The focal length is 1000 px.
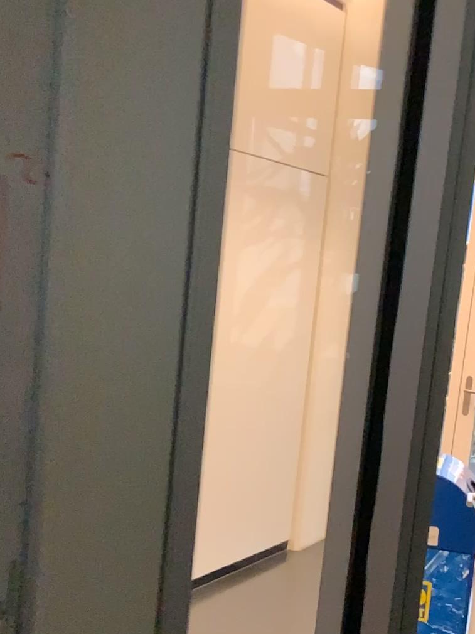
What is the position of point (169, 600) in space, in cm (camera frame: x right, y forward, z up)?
(-5, 67, -19)

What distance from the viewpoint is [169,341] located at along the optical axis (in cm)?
64

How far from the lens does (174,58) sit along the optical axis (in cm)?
60

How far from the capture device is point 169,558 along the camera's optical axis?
26.3 inches

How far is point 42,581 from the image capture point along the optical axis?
54 centimetres

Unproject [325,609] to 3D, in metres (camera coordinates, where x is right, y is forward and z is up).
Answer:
(0.10, 1.10, -0.33)

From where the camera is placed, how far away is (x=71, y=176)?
532mm

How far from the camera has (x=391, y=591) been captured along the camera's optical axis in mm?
1059

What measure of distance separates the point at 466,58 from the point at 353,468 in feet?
1.43

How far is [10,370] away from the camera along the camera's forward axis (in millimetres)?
491

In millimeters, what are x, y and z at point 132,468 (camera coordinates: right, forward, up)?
(-65, 617, -93)

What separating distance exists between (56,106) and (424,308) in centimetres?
62

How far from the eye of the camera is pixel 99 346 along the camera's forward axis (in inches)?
22.7

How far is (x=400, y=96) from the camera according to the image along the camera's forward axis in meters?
1.06
